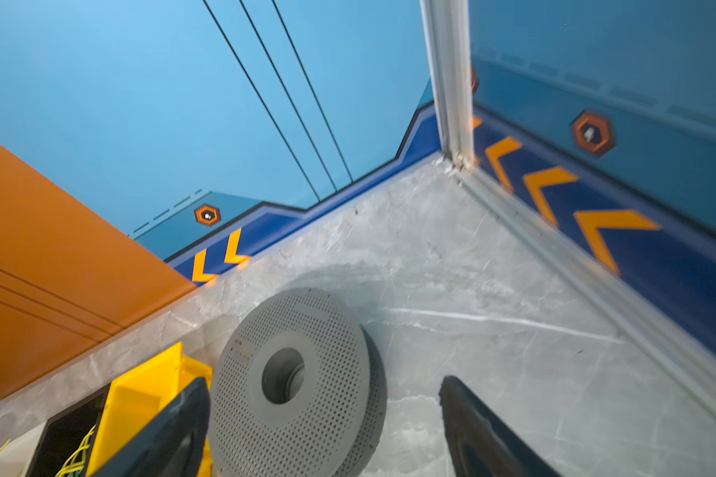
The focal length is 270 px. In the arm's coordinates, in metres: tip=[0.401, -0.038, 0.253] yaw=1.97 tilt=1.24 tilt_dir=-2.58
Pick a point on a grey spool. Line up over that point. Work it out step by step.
Grey spool: pixel (299, 395)
Where the gripper would land: (431, 457)
Error right in the image ≈ -0.112 m
Error up in the image ≈ 0.049 m
Image right, in the arm's axes = (cos(yaw), sin(yaw)) = (cos(1.97), sin(1.97)) = (-0.389, 0.921)
Image up, in the arm's axes = (-sin(yaw), cos(yaw)) = (-0.921, -0.389)
Move = error right * image right + error up * image up = -0.112 * (-0.389, 0.921) + 0.049 * (-0.921, -0.389) = (-0.002, -0.122) m
Target = tip + move = (0.401, -0.038) + (-0.002, -0.122) = (0.399, -0.160) m
Distance to move = sqrt((-0.002)^2 + (-0.122)^2) = 0.122 m
Lined up before the move (within 0.02 m)? 0.122 >= 0.02, so no
